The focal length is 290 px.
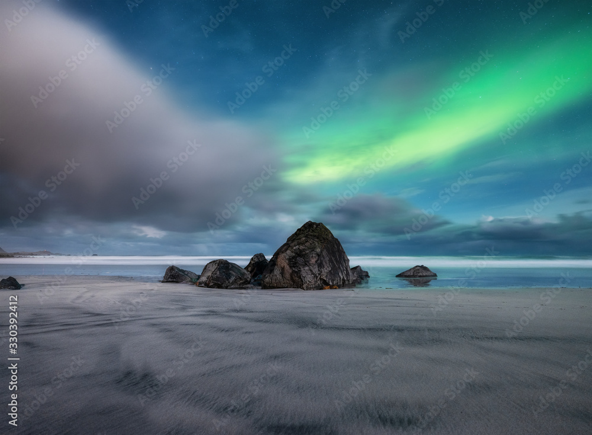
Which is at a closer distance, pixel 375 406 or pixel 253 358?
pixel 375 406

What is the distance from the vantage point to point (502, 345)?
7.30 feet

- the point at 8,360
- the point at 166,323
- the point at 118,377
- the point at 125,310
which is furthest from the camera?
the point at 125,310

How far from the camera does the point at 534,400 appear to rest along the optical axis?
1.37 m

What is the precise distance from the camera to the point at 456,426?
3.86 ft

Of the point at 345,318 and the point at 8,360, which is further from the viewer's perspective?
the point at 345,318

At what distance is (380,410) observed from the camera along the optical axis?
131 cm

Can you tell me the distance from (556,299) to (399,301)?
2.72 m

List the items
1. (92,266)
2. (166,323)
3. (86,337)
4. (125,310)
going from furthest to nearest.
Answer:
(92,266) → (125,310) → (166,323) → (86,337)

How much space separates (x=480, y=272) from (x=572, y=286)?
7.13 m

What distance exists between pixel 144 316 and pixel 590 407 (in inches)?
147

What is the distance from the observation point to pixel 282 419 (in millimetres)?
1236

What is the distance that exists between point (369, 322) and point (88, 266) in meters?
26.1

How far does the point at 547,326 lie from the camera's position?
286 cm

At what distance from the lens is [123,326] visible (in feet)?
9.44

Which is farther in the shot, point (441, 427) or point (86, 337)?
point (86, 337)

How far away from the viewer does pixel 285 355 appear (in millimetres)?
2021

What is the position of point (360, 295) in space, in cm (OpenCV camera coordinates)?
(127, 153, 572)

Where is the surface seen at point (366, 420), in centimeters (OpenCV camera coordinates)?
(30, 86, 123)

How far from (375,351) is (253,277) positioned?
8061mm

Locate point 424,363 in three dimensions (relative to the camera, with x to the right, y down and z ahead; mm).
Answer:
(813, 925, 1845)

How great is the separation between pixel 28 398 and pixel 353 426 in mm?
1540

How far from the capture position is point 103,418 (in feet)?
4.04
